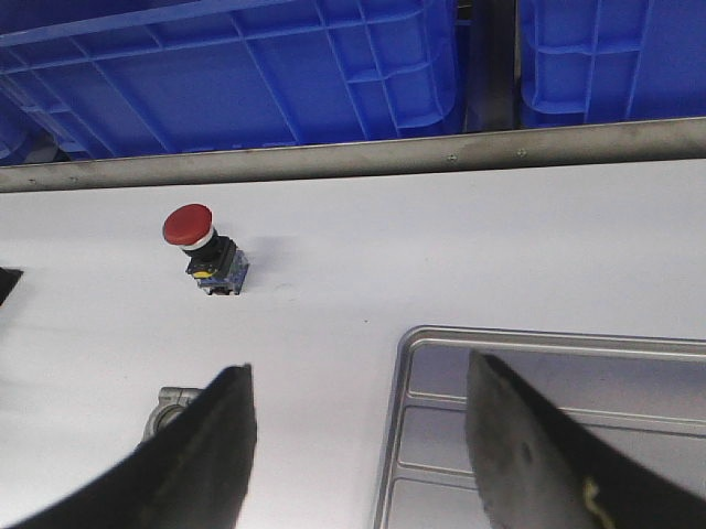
distance camera the surface at 230,347
[mm] Use a full sentence.

The range from the camera to the surface at 230,347 is 402 mm.

Camera-to-surface at 671,125 range (mm)? Use a full sentence.

The surface at 671,125 lies at roughly 380 mm from the camera.

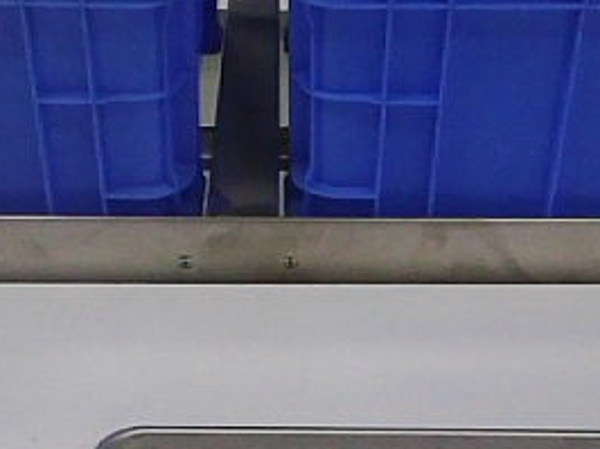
distance camera the surface at 492,285
[mm] Use a full sentence.

The range from the camera to the surface at 492,285 is 579 mm.

Camera-to-surface at 454,161 range (mm)? Use a full sentence.

The surface at 454,161 lies at roughly 560 mm from the camera.

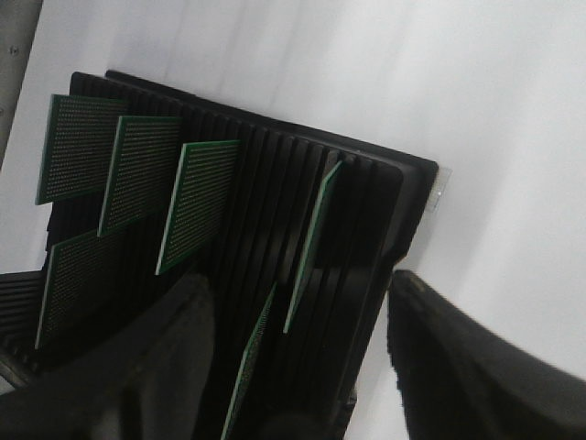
distance camera the surface at 39,394
[mm] Use a full sentence.

The range from the camera to the surface at 39,394 is 63 mm.

Camera-to-surface at 282,104 range (mm)? Use a full sentence.

The surface at 282,104 lies at roughly 290 mm from the camera.

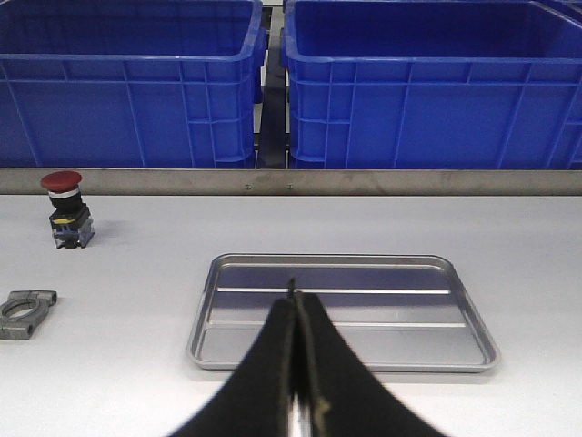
distance camera the surface at 410,202
[mm] Use a full sentence.

The range from the camera to the surface at 410,202 is 565 mm.

Camera-to-surface at 566,16 range (mm)? Use a full sentence.

The surface at 566,16 lies at roughly 627 mm from the camera.

